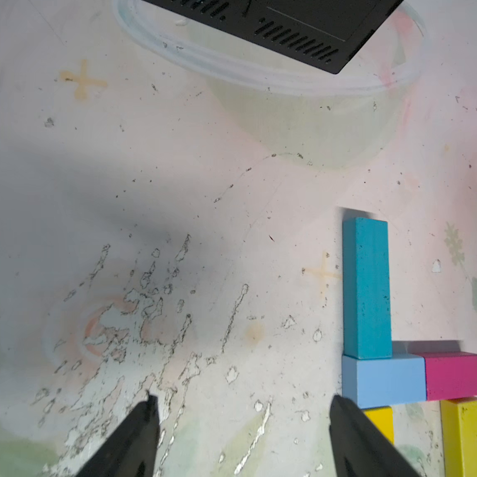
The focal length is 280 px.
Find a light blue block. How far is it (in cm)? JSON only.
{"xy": [378, 382], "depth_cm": 18.0}
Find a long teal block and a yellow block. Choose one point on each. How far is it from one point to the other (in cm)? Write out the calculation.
Long teal block: at (364, 234), depth ≈ 19.2 cm
Yellow block: at (466, 457), depth ≈ 19.9 cm
Gap in the image plane ≈ 16.8 cm
Depth gap = 19.9 - 19.2 = 0.7 cm
Straight-line distance = sqrt(gap in the image plane^2 + depth gap^2) = sqrt(16.8^2 + 0.7^2) = 16.8 cm
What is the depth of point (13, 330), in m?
0.136
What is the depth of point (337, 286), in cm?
19.7
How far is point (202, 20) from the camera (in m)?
0.184
